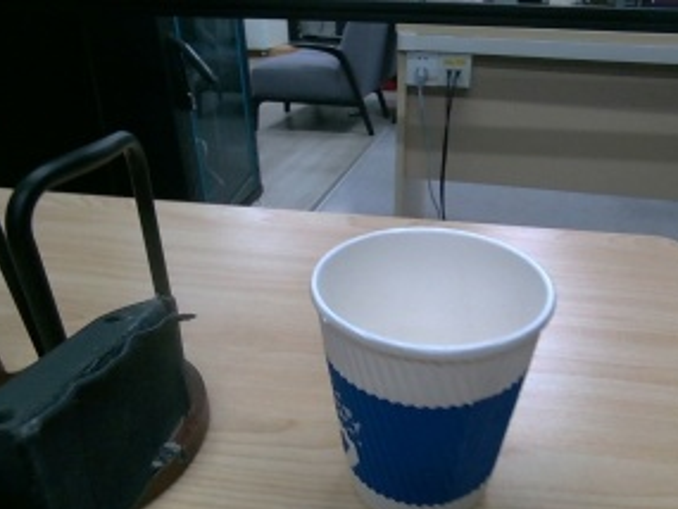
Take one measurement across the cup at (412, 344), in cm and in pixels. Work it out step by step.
Real size ≈ 10.3 cm
Endpoints: (358, 487), (455, 232)
Apparent size = sqrt((455 - 358)^2 + (487 - 232)^2) = 273 px
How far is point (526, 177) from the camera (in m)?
1.477
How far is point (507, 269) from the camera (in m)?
0.191
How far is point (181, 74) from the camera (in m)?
1.416
